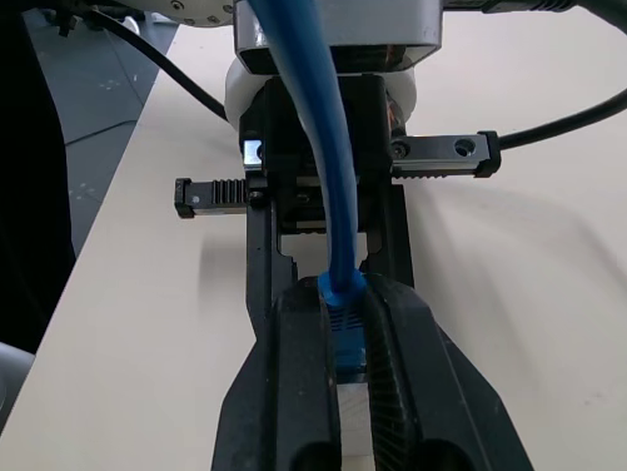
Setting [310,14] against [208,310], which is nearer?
[310,14]

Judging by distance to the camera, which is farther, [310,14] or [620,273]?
[620,273]

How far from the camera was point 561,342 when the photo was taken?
6.60 inches

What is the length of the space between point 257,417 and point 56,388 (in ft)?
0.412

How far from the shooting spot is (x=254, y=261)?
133 millimetres

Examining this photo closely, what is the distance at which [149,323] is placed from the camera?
6.80 inches

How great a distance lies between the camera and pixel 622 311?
176 millimetres

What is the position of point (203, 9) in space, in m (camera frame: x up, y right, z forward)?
(0.091, -0.045, 0.198)

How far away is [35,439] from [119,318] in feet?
0.153

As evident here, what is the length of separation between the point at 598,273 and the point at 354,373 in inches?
5.17

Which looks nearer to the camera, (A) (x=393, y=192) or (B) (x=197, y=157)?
(A) (x=393, y=192)

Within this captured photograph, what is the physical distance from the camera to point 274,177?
13.4cm

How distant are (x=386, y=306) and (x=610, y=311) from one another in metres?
0.136

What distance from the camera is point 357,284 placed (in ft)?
0.292

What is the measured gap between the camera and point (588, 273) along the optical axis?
188mm

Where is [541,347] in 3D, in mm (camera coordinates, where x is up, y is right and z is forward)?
(-37, 76, 166)

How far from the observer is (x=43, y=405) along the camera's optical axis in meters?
0.153
